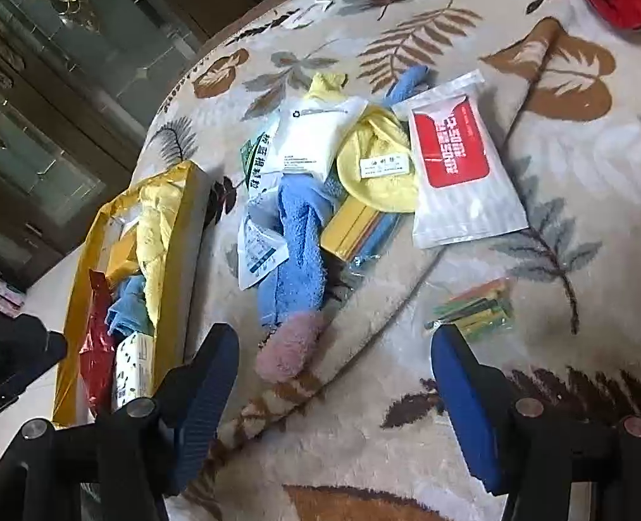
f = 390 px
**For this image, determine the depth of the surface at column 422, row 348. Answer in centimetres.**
22.0 cm

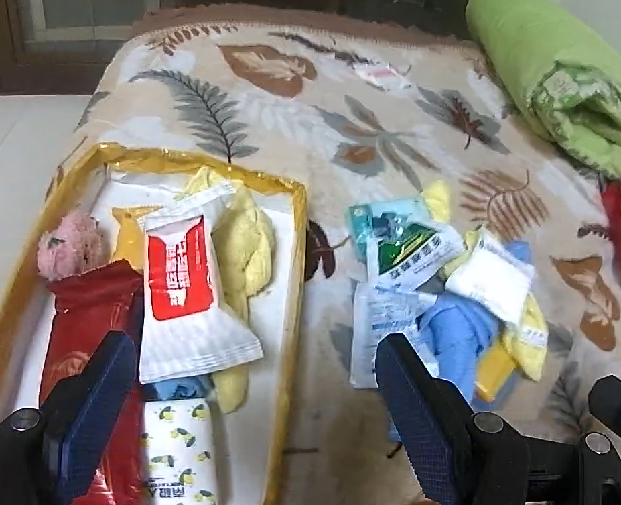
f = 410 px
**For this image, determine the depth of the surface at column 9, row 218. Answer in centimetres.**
76.5 cm

